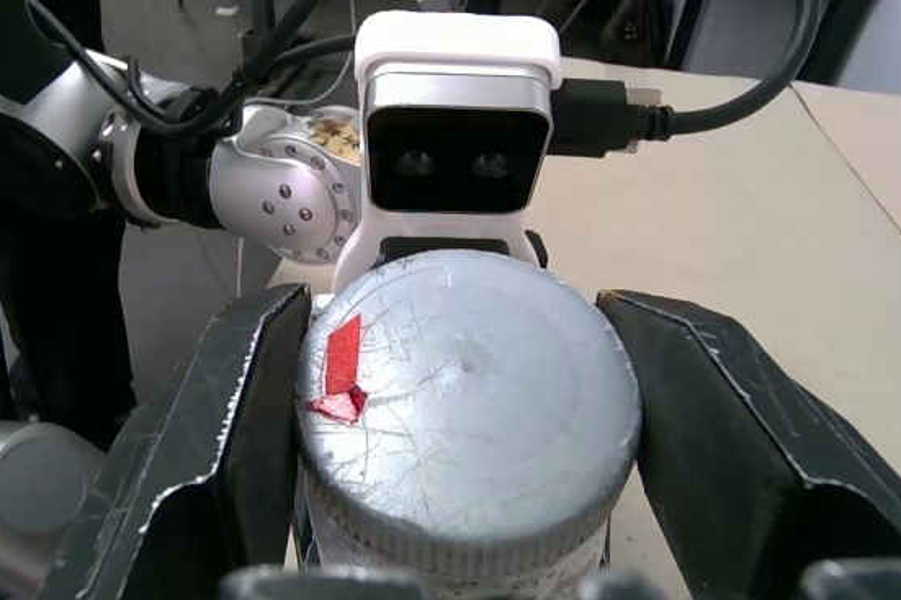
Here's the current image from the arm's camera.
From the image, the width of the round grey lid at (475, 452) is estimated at 4.4 centimetres.
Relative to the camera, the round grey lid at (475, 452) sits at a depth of 7.8 centimetres.
